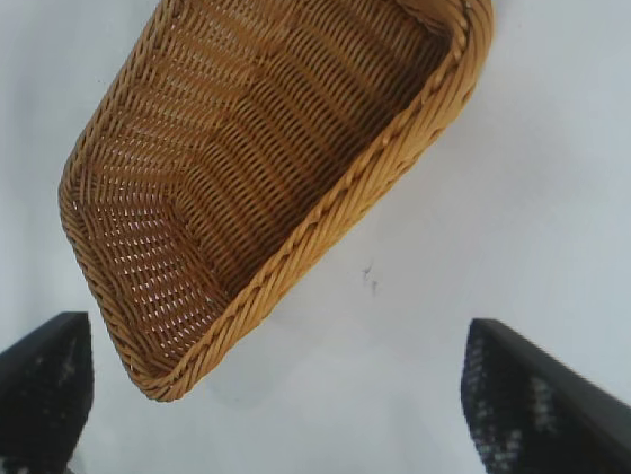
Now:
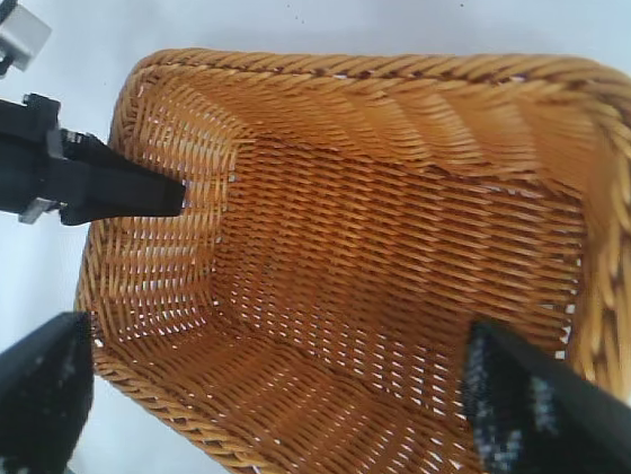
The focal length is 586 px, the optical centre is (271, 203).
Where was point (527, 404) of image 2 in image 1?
on the gripper
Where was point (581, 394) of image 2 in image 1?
on the gripper
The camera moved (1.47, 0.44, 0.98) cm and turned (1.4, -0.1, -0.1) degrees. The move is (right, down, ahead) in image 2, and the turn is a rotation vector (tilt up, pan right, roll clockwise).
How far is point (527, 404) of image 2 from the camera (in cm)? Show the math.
Match in image 1: it moves with the camera, so can't triangulate
Depth by eye ≈ 9.7 cm
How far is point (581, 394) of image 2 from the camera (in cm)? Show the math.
Match in image 1: it moves with the camera, so can't triangulate
Depth by eye ≈ 9.1 cm
